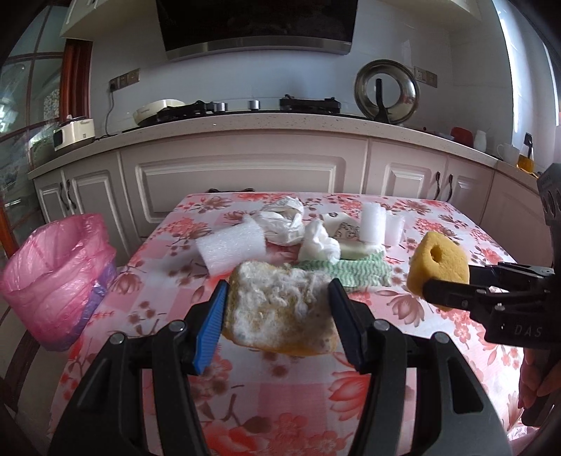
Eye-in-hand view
What's the range from the camera to point (x=264, y=173), in cm? Leave out the unit.
Answer: 55.4
What's the range from the camera to point (x=211, y=365), in cm? Leave out the unit.
Answer: 16.6
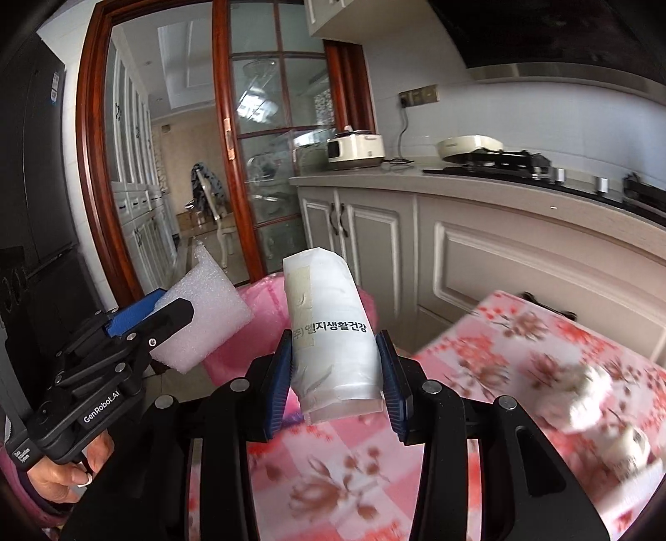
What's the range from the camera to point (x=538, y=215), in cm? Leave out the unit.
Answer: 32.9
What's the range from the camera to point (x=366, y=170), in cm? Leave out the unit.
Answer: 99.9
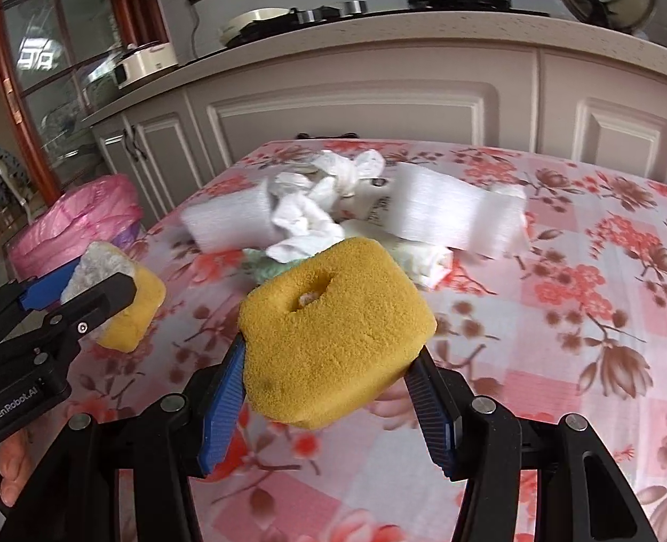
What's the range from the camera to point (x=407, y=285), in cm? Leave out the unit.
Answer: 11.0
What's the range from the camera to point (x=554, y=25), in cm? Leave out the unit.
Answer: 24.8
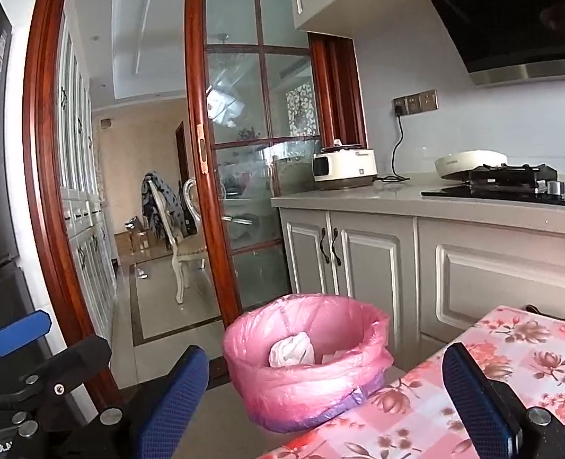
What's the range from the camera to point (x=444, y=395), in cm? Leave out the unit.
Answer: 34.1
What's the range from the camera to point (x=336, y=134), in cm? Leave out the unit.
Answer: 168.2
